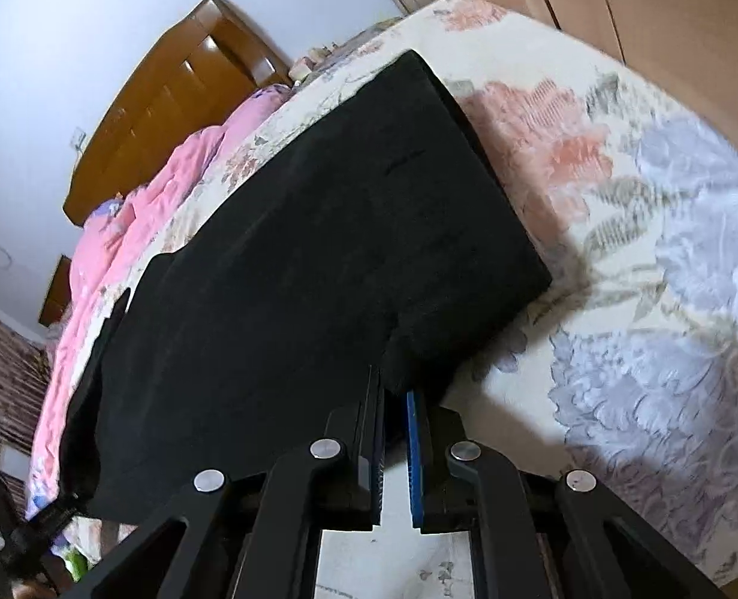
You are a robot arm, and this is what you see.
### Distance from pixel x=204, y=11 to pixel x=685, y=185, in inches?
72.9 inches.

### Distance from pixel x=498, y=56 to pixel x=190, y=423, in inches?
12.6 inches.

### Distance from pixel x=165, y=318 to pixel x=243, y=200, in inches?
4.8 inches.

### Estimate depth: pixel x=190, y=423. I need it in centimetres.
20.1 centimetres.

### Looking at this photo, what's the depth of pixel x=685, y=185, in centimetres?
9.8 centimetres.

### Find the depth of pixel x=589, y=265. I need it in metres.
0.117 metres.

